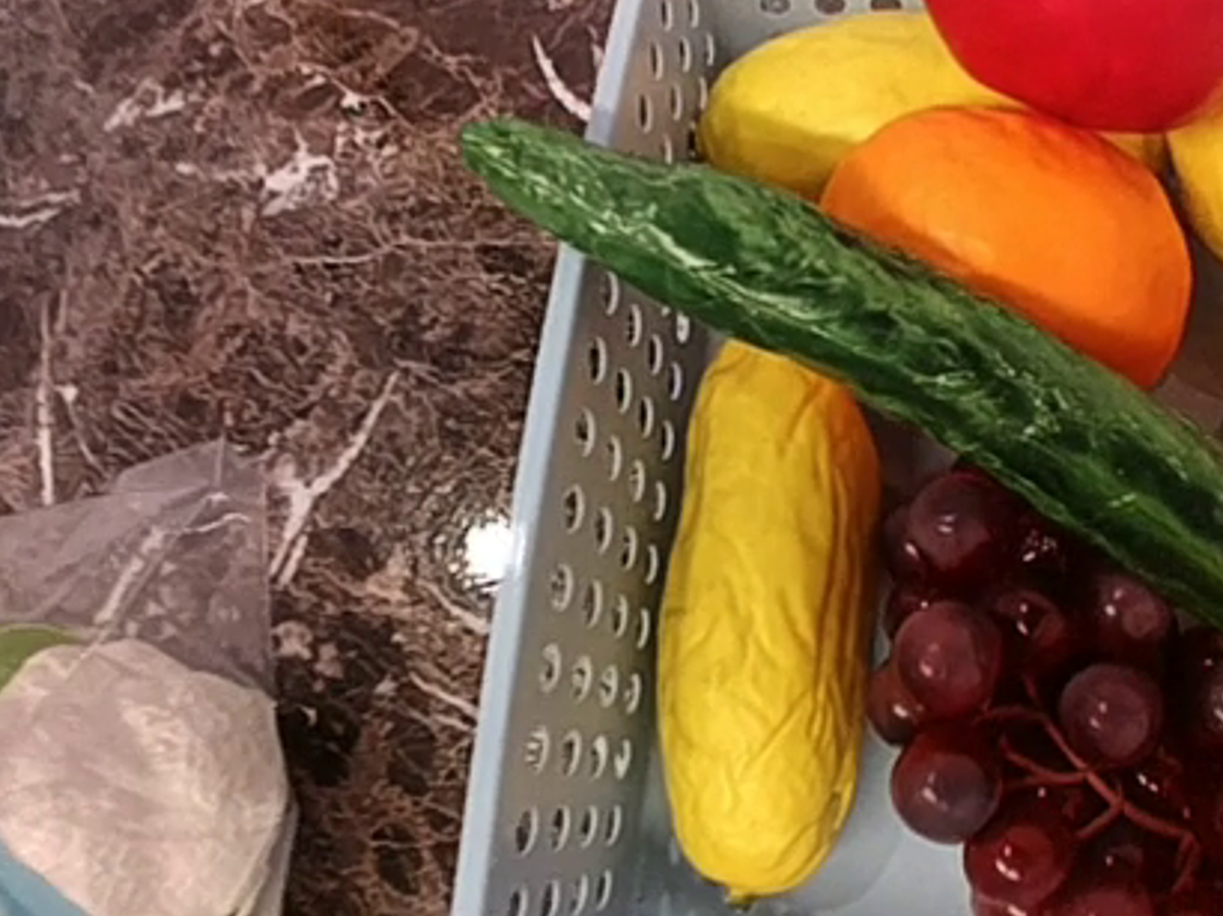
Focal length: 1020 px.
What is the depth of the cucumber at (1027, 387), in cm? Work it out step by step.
True size ≈ 2.5 cm
Endpoints: (981, 464), (1056, 341)
Apparent size = √((1056 − 981)² + (464 − 341)²) = 144 px
Depth = focal length × true size / apparent size = 1020 × 2.5 / 144 = 17.7 cm
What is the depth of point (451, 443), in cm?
27.8
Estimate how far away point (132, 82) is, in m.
0.357
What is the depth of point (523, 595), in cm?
17.1
